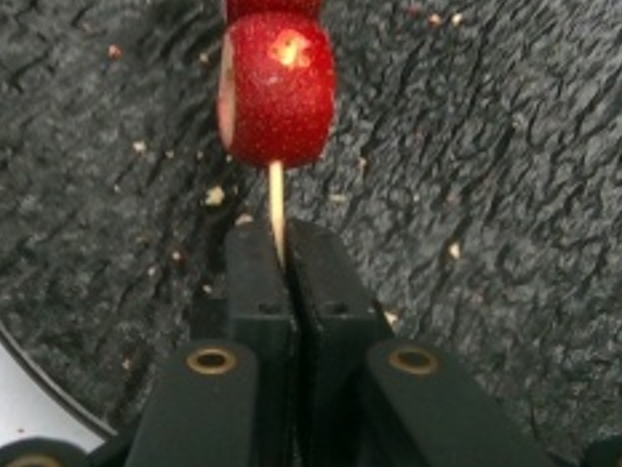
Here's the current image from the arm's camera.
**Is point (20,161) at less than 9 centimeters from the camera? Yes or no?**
No

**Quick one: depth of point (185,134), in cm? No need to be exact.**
Looks like 15 centimeters.

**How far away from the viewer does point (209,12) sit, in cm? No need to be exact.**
Roughly 16 centimeters from the viewpoint.

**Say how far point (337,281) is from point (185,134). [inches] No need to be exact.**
Roughly 3 inches in a straight line.

